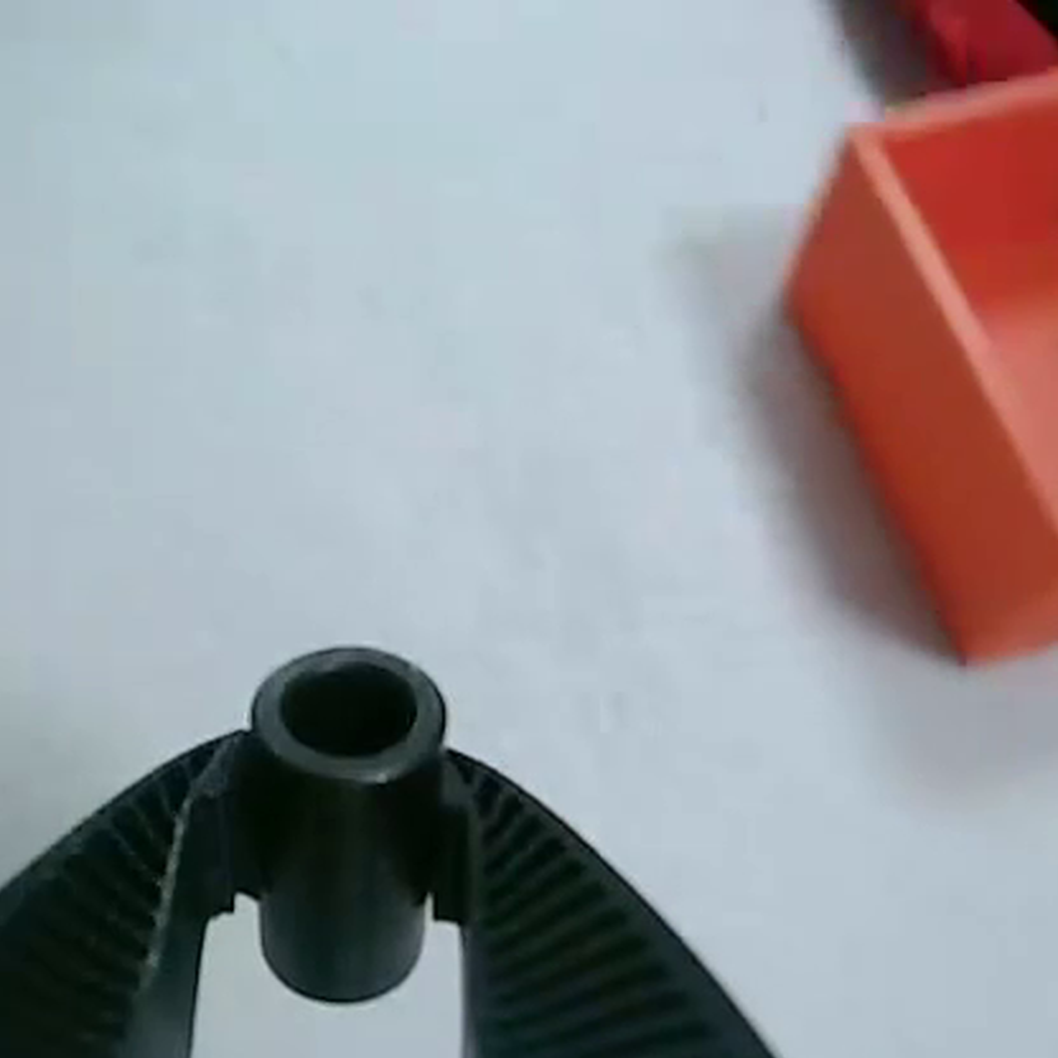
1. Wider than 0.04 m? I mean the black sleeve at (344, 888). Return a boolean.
False
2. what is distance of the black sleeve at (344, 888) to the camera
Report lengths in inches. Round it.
It's about 5 in away.
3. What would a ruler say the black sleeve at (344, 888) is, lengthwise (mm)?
It measures roughly 44 mm.
